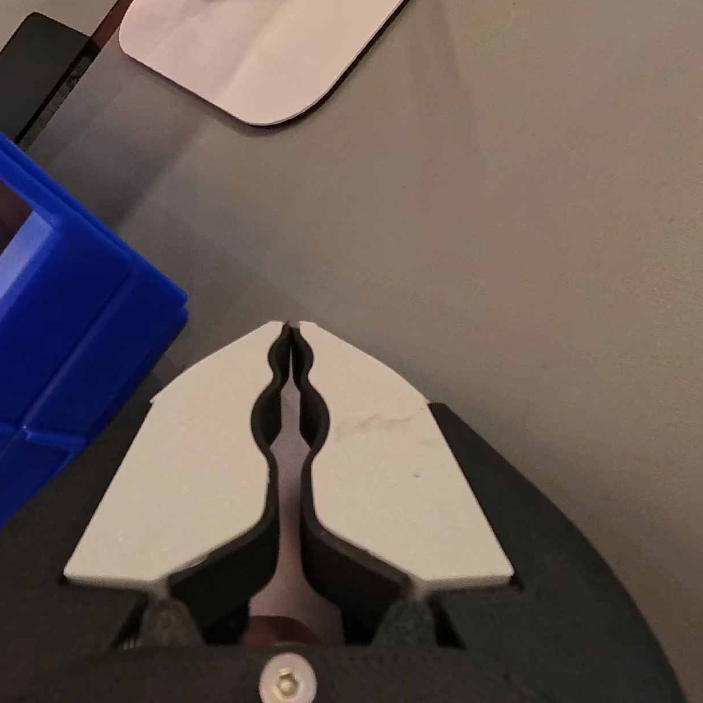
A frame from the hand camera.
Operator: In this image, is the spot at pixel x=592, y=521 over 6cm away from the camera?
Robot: yes
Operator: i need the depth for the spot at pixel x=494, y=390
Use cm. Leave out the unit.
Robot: 14.1
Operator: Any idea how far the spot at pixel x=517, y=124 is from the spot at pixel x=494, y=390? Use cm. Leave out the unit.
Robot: 9.1
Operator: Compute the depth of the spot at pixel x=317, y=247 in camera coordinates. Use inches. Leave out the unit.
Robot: 6.9
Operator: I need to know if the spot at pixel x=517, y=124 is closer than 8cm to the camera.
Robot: no
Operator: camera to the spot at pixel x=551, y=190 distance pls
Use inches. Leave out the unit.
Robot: 6.1
